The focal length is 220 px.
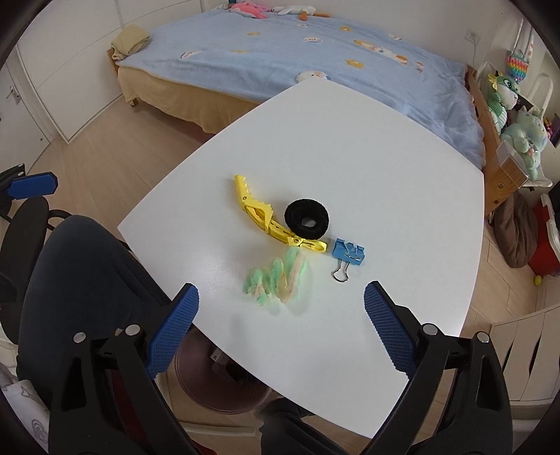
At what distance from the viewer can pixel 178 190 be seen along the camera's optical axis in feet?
0.666

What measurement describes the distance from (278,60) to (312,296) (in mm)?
604

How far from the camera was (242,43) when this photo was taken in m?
0.599

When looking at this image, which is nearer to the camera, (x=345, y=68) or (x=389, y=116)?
(x=389, y=116)

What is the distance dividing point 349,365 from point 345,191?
15.5 cm

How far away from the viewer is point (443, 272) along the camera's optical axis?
16.2cm

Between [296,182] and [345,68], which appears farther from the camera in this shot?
[345,68]

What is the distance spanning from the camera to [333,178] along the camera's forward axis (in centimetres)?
20.8

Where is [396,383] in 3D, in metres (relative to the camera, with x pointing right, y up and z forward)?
(0.095, -0.128, 0.122)

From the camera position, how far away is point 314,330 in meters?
0.147

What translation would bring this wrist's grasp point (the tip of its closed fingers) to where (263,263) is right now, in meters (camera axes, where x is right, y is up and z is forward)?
(-0.014, 0.007, 0.041)

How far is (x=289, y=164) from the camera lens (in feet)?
0.707

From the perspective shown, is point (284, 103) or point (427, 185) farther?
point (284, 103)

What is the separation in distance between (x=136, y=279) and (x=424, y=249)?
35.7cm

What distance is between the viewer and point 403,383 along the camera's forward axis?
0.121 metres

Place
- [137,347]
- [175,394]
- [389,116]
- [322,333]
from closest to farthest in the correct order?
1. [137,347]
2. [322,333]
3. [389,116]
4. [175,394]

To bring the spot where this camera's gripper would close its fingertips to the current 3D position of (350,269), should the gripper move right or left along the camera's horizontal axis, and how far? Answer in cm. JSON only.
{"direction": "right", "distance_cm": 5.6}

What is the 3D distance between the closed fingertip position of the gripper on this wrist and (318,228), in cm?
5.7

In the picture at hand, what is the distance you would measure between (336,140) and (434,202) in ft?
0.446

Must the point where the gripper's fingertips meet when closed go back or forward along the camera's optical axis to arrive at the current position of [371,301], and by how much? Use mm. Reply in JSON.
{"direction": "back", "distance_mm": 29}

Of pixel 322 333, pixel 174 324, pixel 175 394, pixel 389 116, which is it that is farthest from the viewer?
pixel 175 394

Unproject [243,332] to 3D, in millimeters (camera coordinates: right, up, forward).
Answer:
(-27, -79, 146)

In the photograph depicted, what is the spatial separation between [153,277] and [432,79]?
106.2cm

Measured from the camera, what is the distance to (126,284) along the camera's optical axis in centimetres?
22.6

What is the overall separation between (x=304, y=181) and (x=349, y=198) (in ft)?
0.154

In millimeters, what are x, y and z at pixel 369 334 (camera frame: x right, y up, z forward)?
(70, -84, 143)

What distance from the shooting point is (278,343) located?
0.468ft
